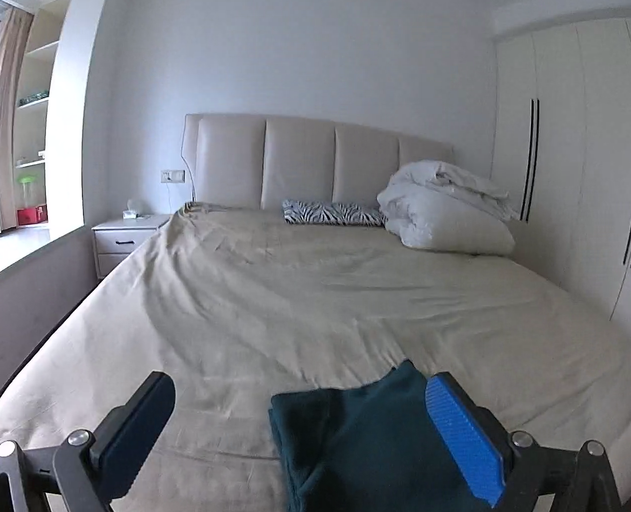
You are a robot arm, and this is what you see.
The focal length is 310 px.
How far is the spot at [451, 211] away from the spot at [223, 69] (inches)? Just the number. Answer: 78.3
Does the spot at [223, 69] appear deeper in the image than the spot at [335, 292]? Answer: Yes.
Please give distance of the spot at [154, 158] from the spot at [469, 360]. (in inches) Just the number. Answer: 101.8
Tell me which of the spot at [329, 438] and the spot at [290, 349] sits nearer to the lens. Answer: spot at [329, 438]
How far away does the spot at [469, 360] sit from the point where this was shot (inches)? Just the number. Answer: 21.6
